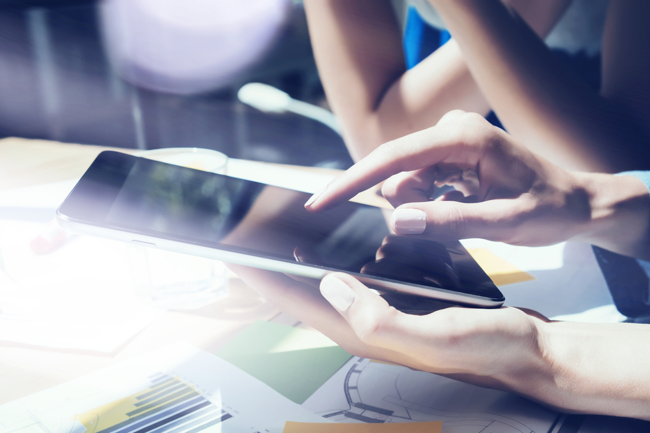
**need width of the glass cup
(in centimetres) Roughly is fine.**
6

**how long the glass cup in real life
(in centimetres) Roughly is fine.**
11

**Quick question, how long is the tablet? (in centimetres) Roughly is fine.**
24

